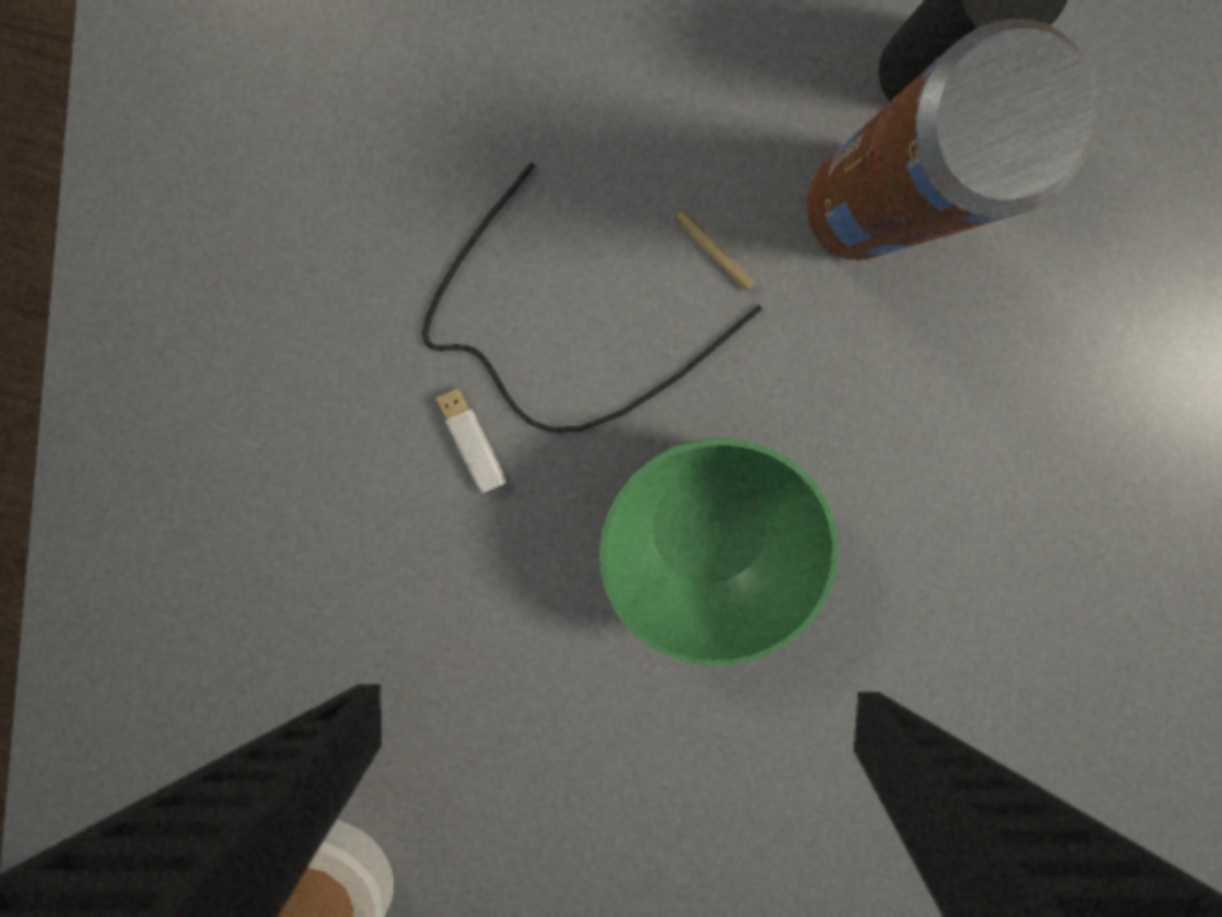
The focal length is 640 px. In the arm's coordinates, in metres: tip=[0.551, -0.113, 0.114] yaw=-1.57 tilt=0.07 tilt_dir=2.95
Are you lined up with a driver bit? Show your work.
Driver bit: pixel (713, 249)
Where the gripper would land: (632, 485)
Gap right in the picture ≈ 0.036 m
Gap up in the picture ≈ 0.109 m
Picture right, in the arm's axes = (cos(yaw), sin(yaw)) = (cos(-1.57), sin(-1.57)) = (0.001, -1.000)
Picture up, in the arm's axes = (-sin(yaw), cos(yaw)) = (1.000, 0.001)
Move = gap right × picture right + gap up × picture up = 0.036 × (0.001, -1.000) + 0.109 × (1.000, 0.001) = (0.109, -0.036) m
Target = tip + move = (0.551, -0.113) + (0.109, -0.036) = (0.660, -0.149) m
Distance to move = √(0.109² + (-0.036)²) = 0.115 m
Lined up (within 0.02 m)? 0.115 ≥ 0.02, so no
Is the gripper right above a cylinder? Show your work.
Cylinder: pixel (946, 29)
Where the gripper would land: (632, 485)
Gap right in the picture ≈ 0.114 m
Gap up in the picture ≈ 0.183 m
Picture right, in the arm's axes = (cos(yaw), sin(yaw)) = (cos(-1.57), sin(-1.57)) = (0.001, -1.000)
Picture up, in the arm's axes = (-sin(yaw), cos(yaw)) = (1.000, 0.001)
Move = gap right × picture right + gap up × picture up = 0.114 × (0.001, -1.000) + 0.183 × (1.000, 0.001) = (0.183, -0.114) m
Target = tip + move = (0.551, -0.113) + (0.183, -0.114) = (0.734, -0.227) m
Distance to move = √(0.183² + (-0.114)²) = 0.216 m
Lined up (within 0.02 m)? 0.216 ≥ 0.02, so no
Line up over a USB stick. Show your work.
USB stick: pixel (470, 442)
Where the gripper would land: (632, 485)
Gap right in the picture ≈ -0.084 m
Gap up in the picture ≈ 0.011 m
Picture right, in the arm's axes = (cos(yaw), sin(yaw)) = (cos(-1.57), sin(-1.57)) = (0.001, -1.000)
Picture up, in the arm's axes = (-sin(yaw), cos(yaw)) = (1.000, 0.001)
Move = gap right × picture right + gap up × picture up = -0.084 × (0.001, -1.000) + 0.011 × (1.000, 0.001) = (0.011, 0.084) m
Target = tip + move = (0.551, -0.113) + (0.011, 0.084) = (0.562, -0.029) m
Distance to move = √(0.011² + 0.084²) = 0.085 m
Lined up already (within 0.02 m)? 0.085 ≥ 0.02, so no
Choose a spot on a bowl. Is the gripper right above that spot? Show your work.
Bowl: pixel (718, 551)
Where the gripper would land: (632, 485)
Gap right in the picture ≈ 0.047 m
Gap up in the picture ≈ -0.046 m
Picture right, in the arm's axes = (cos(yaw), sin(yaw)) = (cos(-1.57), sin(-1.57)) = (0.001, -1.000)
Picture up, in the arm's axes = (-sin(yaw), cos(yaw)) = (1.000, 0.001)
Move = gap right × picture right + gap up × picture up = 0.047 × (0.001, -1.000) + (-0.046) × (1.000, 0.001) = (-0.046, -0.047) m
Target = tip + move = (0.551, -0.113) + (-0.046, -0.047) = (0.505, -0.160) m
Distance to move = √((-0.046)² + (-0.047)²) = 0.066 m
Lined up (within 0.02 m)? 0.066 ≥ 0.02, so no
